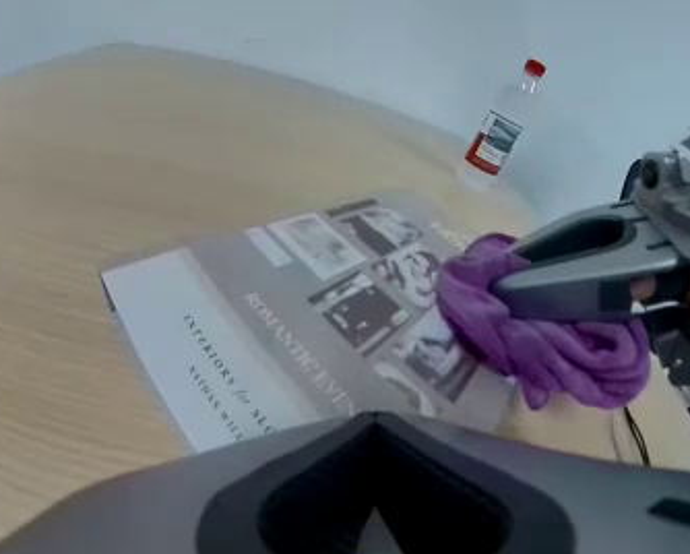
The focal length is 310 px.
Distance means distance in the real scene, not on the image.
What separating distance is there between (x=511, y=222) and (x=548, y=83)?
66.7 cm

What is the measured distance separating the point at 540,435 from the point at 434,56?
2.927ft

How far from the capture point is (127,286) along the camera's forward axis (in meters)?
0.161

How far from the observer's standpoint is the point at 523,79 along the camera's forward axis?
15.45 inches

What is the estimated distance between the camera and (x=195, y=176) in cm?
26.5

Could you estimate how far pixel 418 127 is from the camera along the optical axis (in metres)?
0.747

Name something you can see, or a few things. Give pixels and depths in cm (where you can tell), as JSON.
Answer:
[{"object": "cloth", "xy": [548, 344], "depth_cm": 15.4}, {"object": "book", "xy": [292, 317]}]

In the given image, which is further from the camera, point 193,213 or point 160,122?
point 160,122

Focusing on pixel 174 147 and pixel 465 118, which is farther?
pixel 465 118

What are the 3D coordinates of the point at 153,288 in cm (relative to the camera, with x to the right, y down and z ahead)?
(-11.0, 0.8, 16.7)

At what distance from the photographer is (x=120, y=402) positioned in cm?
12.0

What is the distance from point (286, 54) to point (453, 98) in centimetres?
48.6

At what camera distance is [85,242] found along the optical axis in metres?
0.172

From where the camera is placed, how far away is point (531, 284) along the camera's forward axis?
0.156m

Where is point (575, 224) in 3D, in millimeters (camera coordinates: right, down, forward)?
(156, -34, 179)

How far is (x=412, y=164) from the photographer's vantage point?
0.490 meters

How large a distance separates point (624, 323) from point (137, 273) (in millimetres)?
282

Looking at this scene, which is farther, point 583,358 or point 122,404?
point 583,358
